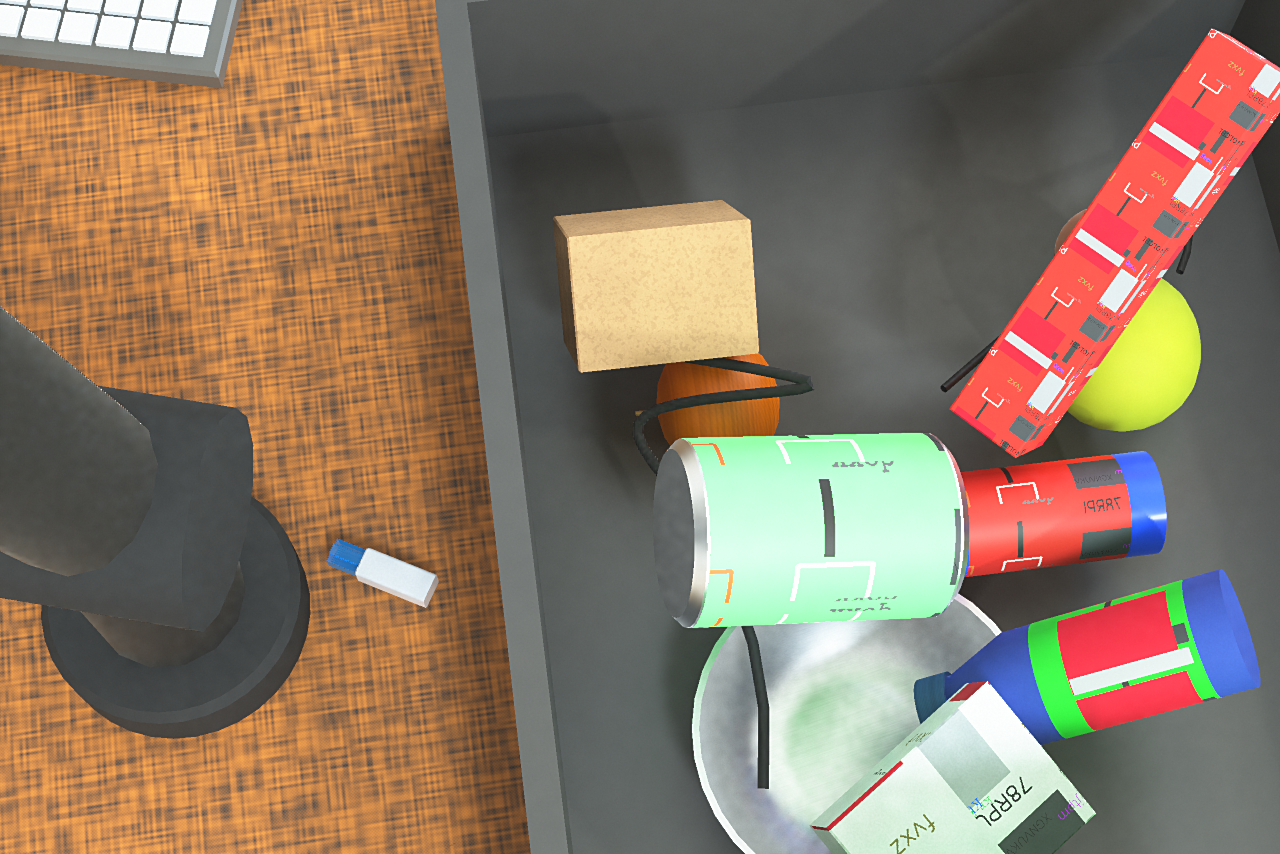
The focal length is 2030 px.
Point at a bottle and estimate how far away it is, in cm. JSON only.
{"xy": [1113, 660], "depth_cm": 79.8}
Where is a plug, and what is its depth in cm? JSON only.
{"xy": [384, 572], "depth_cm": 91.1}
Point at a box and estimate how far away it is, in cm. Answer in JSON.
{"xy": [959, 789], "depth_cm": 79.5}
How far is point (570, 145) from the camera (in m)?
1.003
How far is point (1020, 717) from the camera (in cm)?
81.4
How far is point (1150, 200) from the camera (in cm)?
80.2
